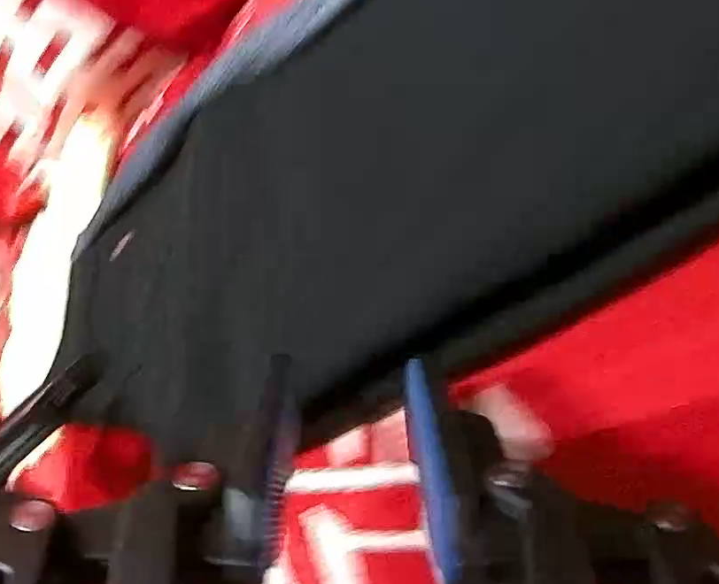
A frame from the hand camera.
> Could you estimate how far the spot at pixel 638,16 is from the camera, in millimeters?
Around 118 mm
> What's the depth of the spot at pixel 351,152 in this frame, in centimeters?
Around 20.0 cm
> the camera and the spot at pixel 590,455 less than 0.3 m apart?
Yep
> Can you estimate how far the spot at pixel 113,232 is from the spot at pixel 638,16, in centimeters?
Around 39.5 cm
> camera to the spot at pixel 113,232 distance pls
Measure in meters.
Around 0.404 m
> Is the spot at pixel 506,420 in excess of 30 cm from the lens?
Nope
